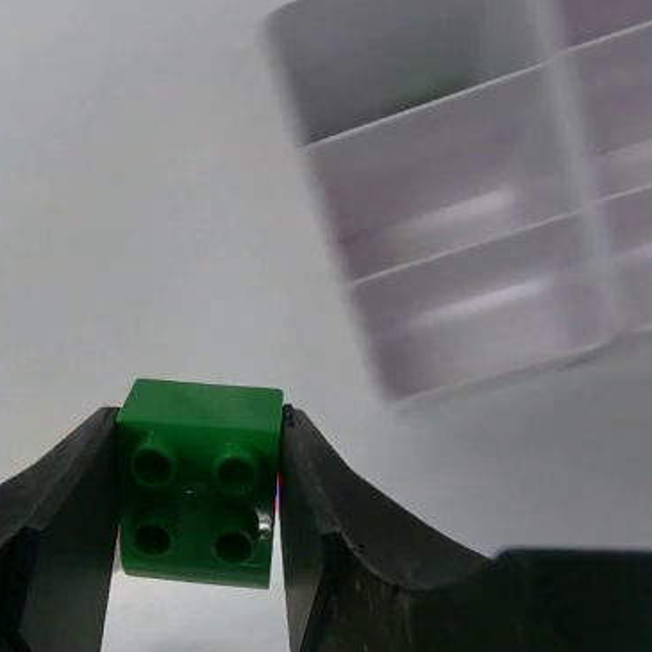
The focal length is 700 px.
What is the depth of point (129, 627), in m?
0.357
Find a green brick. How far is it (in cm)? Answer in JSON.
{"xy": [197, 442], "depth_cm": 13.2}
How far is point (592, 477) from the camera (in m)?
0.322
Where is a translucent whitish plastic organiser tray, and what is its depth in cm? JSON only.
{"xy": [538, 102], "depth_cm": 27.0}
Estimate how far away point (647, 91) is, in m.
0.286
